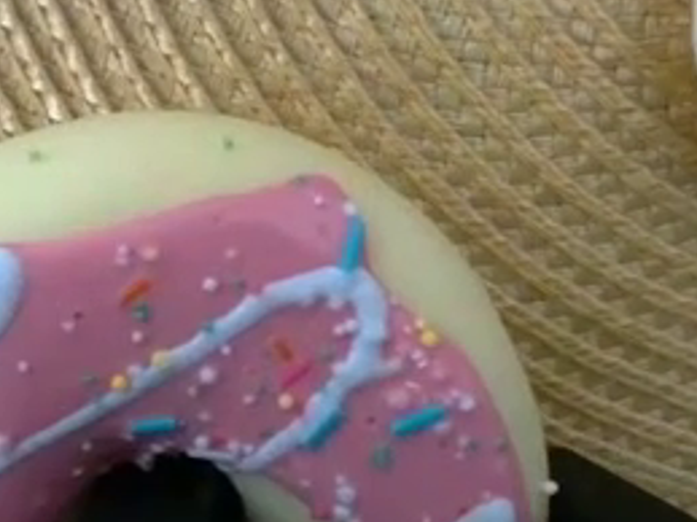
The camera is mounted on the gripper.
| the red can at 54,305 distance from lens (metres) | can't see any red can |
| depth of point 108,278 (metres) | 0.073 |
| the pink donut at 160,410 depth (metres) | 0.075 |
| lens-to-point 219,426 distance (metres) | 0.076 |
